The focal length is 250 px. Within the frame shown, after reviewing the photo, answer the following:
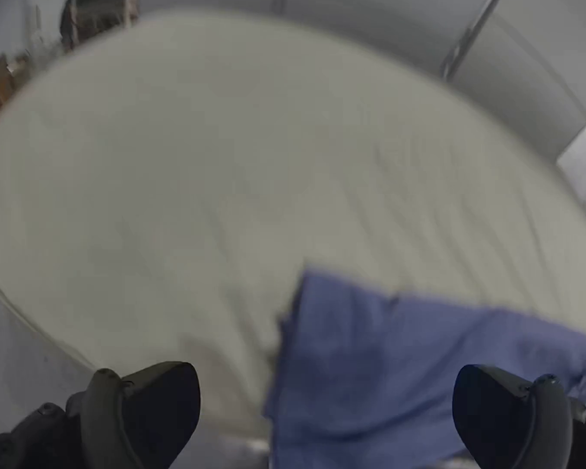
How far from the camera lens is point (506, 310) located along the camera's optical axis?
0.22 meters

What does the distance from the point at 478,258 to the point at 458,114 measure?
1.803 ft

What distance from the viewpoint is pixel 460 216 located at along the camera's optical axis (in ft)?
0.94

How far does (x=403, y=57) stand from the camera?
105.1 cm

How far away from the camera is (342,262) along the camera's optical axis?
21.7 cm

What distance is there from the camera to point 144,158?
24.3 cm

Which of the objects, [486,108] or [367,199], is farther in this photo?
[486,108]

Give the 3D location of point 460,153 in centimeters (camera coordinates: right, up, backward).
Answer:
(32.8, 16.9, -39.7)

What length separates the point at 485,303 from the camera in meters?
0.22

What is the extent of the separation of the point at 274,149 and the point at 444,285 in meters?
0.25

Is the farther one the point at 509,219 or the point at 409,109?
the point at 409,109

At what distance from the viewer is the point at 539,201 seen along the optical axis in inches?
16.13

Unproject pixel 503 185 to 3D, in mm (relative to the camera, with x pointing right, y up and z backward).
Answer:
(437, 114, -381)

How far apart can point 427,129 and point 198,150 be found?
41.6cm

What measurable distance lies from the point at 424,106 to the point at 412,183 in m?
0.35

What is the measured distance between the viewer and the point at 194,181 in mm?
236

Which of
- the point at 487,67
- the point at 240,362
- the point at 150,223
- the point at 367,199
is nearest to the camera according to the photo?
the point at 240,362

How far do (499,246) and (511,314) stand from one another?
107mm

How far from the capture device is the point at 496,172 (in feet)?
1.33

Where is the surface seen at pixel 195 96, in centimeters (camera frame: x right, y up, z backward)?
(-15.6, 21.2, -32.7)

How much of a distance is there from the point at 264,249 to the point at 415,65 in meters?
1.48

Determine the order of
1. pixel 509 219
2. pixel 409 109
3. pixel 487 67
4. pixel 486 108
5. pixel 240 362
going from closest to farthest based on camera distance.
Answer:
1. pixel 240 362
2. pixel 509 219
3. pixel 409 109
4. pixel 487 67
5. pixel 486 108

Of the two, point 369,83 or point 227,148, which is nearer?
point 227,148
